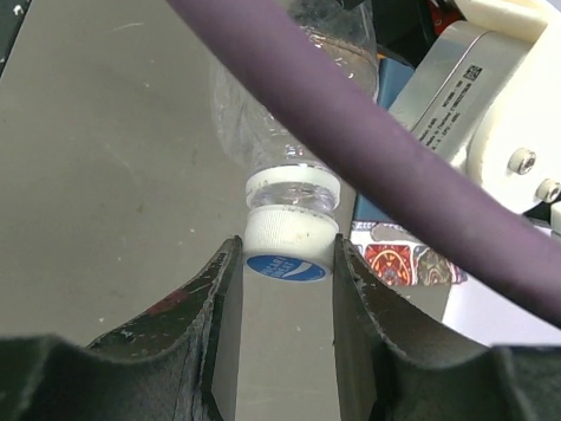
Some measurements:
For this photo, is the point at <384, 348> or the point at <19, 181> closer to the camera?
=> The point at <384, 348>.
For this photo, is the point at <554, 205> or the point at <374, 311> closer to the camera?
=> The point at <374, 311>.
For this photo, is the point at <454, 289> or the point at <123, 300> closer to the camera?
=> The point at <123, 300>.
How much distance lies between the point at <123, 300> and the point at <19, 181>, point to point?
=> 13.6 centimeters.
Say the depth of the point at <206, 176>.
=> 45.7 centimeters.
